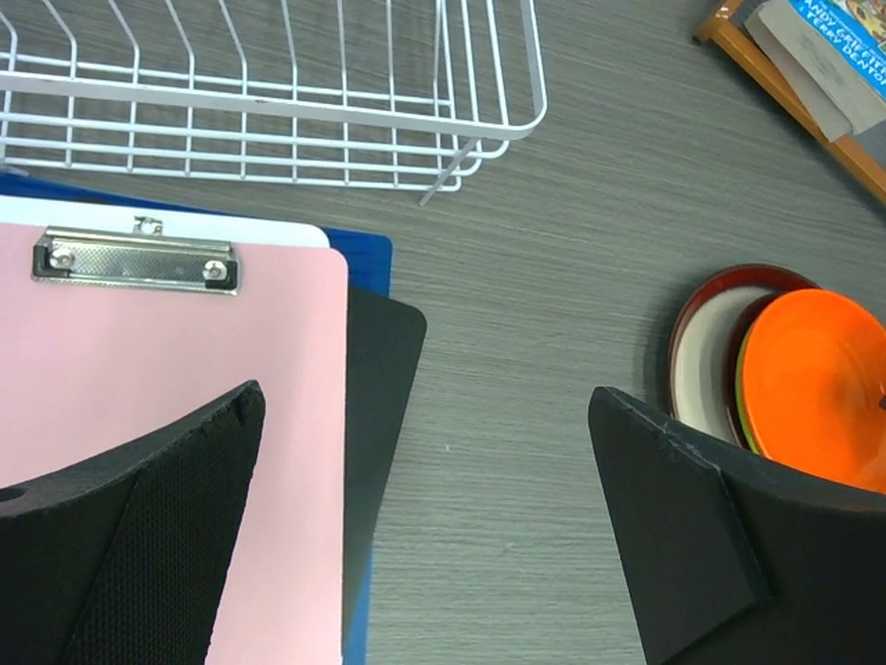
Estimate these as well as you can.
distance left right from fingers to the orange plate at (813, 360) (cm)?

About 27.0 centimeters right, I think.

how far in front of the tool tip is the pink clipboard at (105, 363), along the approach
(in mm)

Around 81 millimeters forward.

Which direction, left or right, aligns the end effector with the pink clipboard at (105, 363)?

My answer: left.

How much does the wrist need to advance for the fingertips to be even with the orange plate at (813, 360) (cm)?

Around 15.0 centimeters to go.

